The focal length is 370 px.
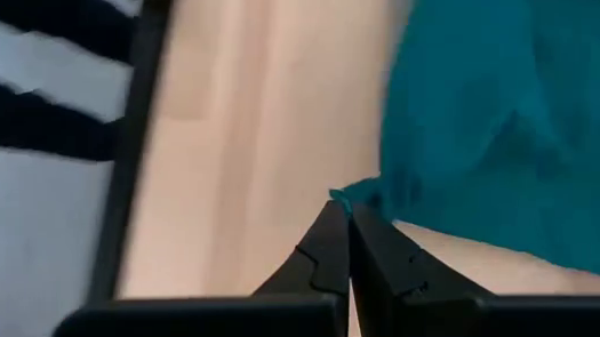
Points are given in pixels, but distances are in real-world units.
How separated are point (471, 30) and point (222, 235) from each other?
0.833ft

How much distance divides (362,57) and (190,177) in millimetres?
173

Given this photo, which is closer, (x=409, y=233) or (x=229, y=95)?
(x=409, y=233)

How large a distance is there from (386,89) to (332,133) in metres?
0.056

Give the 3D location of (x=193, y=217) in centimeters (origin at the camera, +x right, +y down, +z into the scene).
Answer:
(-8.5, 3.9, 30.6)

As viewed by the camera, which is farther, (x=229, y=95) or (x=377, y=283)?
(x=229, y=95)

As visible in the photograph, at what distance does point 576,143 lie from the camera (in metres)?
0.260

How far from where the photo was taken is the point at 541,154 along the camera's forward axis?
0.856ft

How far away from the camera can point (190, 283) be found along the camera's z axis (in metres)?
0.298

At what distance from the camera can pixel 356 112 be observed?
294mm

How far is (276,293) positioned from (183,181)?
0.270m

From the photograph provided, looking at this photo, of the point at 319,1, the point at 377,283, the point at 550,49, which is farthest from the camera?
the point at 319,1

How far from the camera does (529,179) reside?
10.33 inches

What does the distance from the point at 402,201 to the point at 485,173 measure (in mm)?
65

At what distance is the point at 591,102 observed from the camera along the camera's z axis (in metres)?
0.261

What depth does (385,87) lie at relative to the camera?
0.961 ft

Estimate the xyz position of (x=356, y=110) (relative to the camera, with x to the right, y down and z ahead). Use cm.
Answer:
(4.5, -4.7, 29.5)

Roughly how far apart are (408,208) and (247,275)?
13.2 centimetres

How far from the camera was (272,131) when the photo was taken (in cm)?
30.4

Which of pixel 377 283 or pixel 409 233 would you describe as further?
pixel 409 233

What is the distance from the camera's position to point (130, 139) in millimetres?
325

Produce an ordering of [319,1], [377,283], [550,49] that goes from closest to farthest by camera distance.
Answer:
[377,283], [550,49], [319,1]

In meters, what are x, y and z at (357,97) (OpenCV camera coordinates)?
(0.046, -0.057, 0.296)
